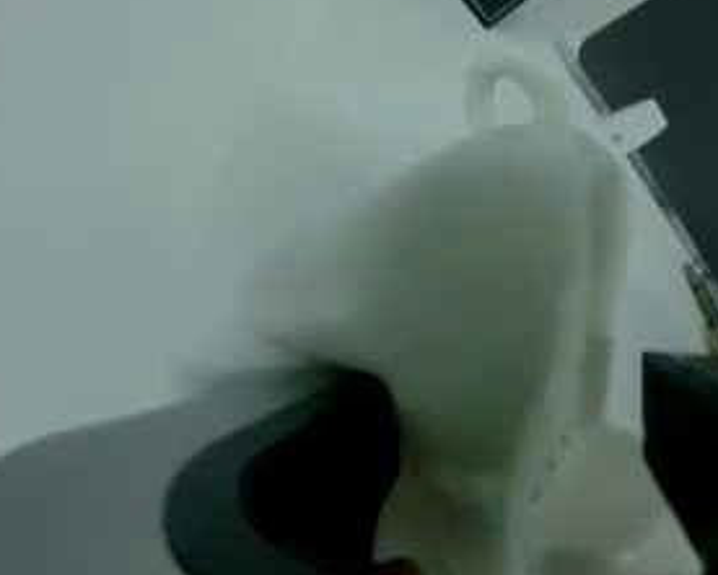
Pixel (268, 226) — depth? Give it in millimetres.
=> Roughly 114 millimetres.
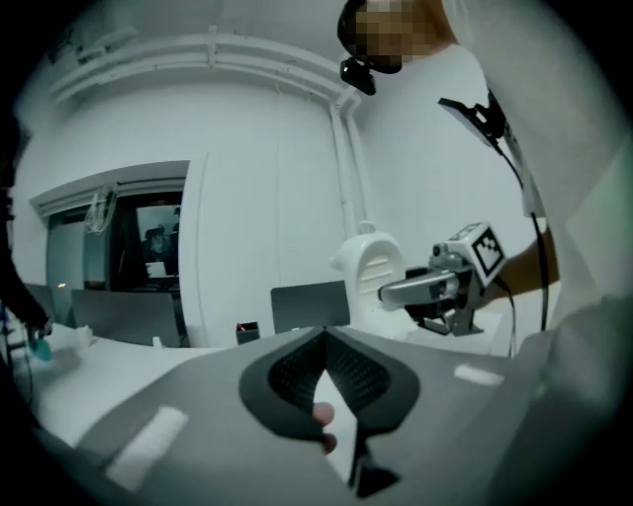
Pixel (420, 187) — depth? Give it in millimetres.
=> Roughly 859 millimetres.
